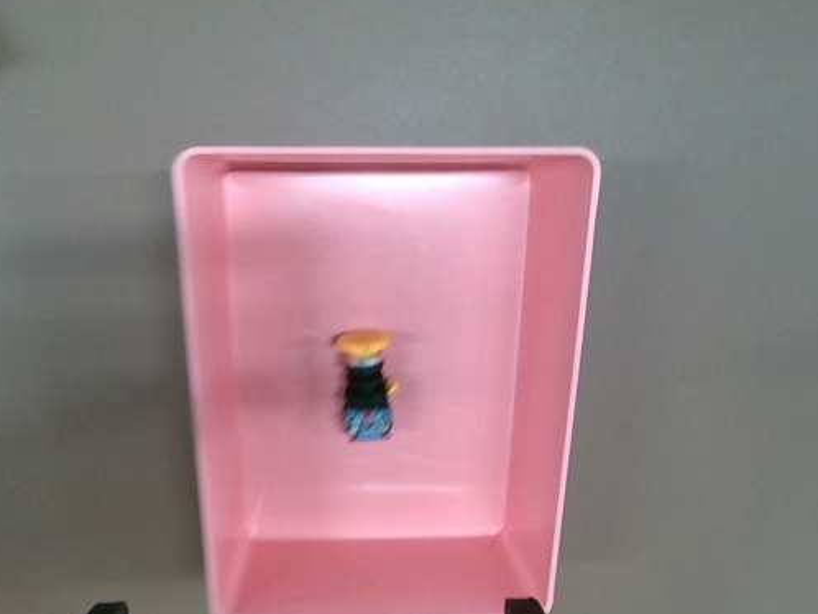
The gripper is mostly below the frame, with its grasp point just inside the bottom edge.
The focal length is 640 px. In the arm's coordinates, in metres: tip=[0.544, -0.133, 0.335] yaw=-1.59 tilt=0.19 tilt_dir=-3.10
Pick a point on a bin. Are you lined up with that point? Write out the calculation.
Bin: pixel (202, 394)
Where the gripper would land: (336, 325)
Error right in the image ≈ -0.087 m
Error up in the image ≈ -0.027 m
Image right, in the arm's axes = (cos(yaw), sin(yaw)) = (cos(-1.59), sin(-1.59)) = (-0.019, -1.000)
Image up, in the arm's axes = (-sin(yaw), cos(yaw)) = (1.000, -0.019)
Move = error right × image right + error up × image up = -0.087 × (-0.019, -1.000) + (-0.027) × (1.000, -0.019) = (-0.025, 0.088) m
New position = tip + move = (0.544, -0.133) + (-0.025, 0.088) = (0.519, -0.045) m
Distance to move = √((-0.025)² + 0.088²) = 0.091 m
Lined up (within 0.02 m)? 0.091 ≥ 0.02, so no
